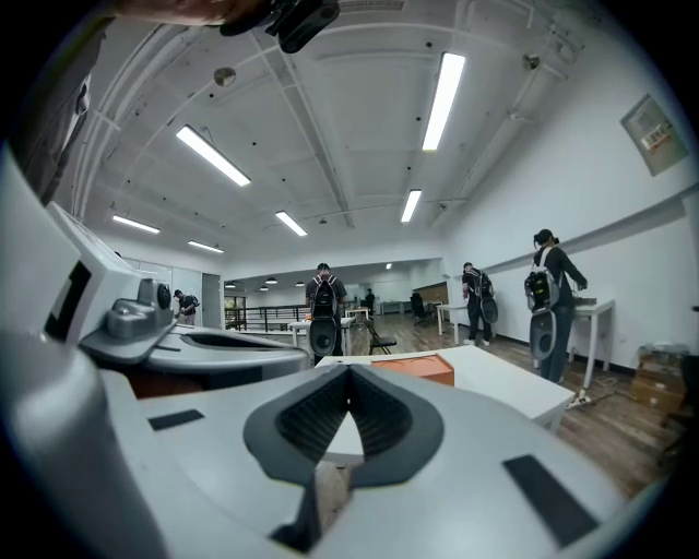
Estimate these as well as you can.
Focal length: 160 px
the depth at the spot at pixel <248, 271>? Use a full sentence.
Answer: The spot at pixel <248, 271> lies at roughly 499.5 cm from the camera.
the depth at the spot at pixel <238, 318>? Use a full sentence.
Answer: The spot at pixel <238, 318> lies at roughly 488.3 cm from the camera.
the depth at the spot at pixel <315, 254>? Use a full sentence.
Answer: The spot at pixel <315, 254> lies at roughly 485.7 cm from the camera.
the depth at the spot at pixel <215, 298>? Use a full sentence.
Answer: The spot at pixel <215, 298> lies at roughly 479.6 cm from the camera.
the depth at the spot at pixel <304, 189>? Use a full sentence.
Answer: The spot at pixel <304, 189> lies at roughly 315.5 cm from the camera.
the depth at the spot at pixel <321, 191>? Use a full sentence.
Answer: The spot at pixel <321, 191> lies at roughly 329.0 cm from the camera.
